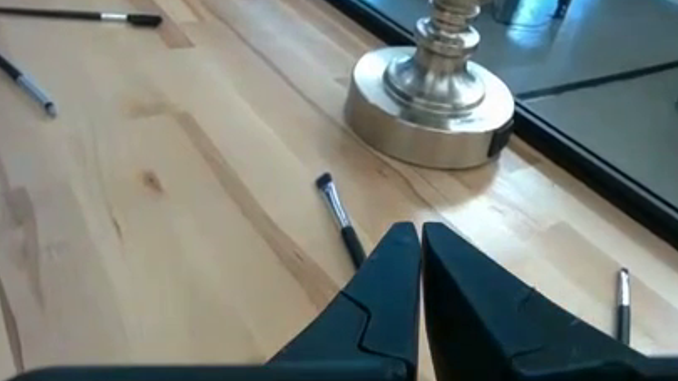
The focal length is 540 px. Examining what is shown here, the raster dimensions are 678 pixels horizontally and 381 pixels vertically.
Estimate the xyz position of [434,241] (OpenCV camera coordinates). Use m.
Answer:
(0.017, 0.009, 0.094)

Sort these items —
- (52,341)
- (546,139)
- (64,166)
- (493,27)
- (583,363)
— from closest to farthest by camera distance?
(583,363) → (52,341) → (64,166) → (546,139) → (493,27)

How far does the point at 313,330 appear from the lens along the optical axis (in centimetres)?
6.7

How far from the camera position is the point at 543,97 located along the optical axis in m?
2.44

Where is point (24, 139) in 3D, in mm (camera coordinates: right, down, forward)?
(-188, -31, 337)

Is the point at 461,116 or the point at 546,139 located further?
the point at 546,139

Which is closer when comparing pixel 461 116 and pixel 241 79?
pixel 461 116

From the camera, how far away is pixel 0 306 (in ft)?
0.81

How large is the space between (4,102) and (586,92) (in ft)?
8.72

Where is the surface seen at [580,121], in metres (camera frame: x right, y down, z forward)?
(1.060, -0.305, 2.311)

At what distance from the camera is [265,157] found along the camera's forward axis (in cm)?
36.1

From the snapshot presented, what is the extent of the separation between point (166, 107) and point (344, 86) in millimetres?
145

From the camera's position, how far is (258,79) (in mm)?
441

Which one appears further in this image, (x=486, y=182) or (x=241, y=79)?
(x=241, y=79)

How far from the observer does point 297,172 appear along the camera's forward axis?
0.35 m

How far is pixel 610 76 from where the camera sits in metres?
2.76

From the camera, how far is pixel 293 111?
412mm

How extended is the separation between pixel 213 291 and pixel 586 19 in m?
3.85

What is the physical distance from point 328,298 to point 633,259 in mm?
201

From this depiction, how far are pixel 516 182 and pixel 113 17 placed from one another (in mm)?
371

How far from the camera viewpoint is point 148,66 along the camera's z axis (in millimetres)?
429

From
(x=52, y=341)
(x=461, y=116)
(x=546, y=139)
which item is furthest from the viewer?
(x=546, y=139)

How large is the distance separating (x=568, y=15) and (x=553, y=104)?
1433 millimetres
